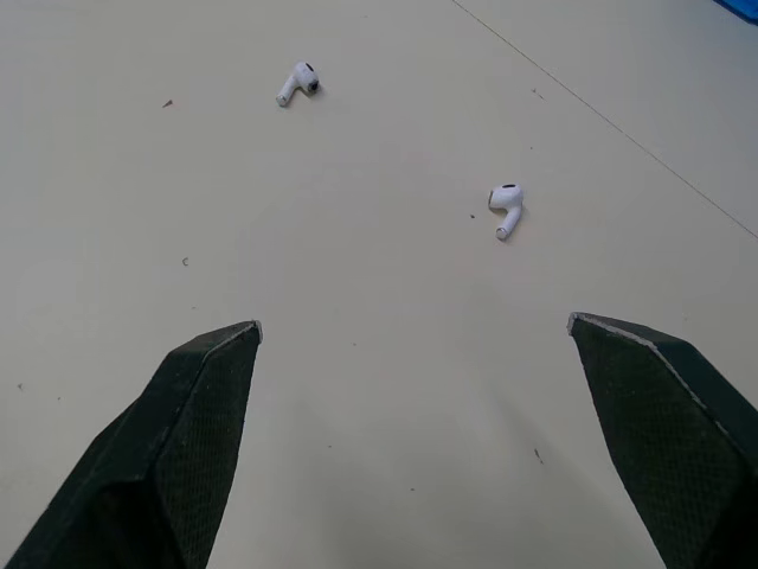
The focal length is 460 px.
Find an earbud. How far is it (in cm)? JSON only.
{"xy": [506, 196], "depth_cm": 23.4}
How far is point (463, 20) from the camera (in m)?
0.34
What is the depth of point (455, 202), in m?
0.25
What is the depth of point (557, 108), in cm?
30.3
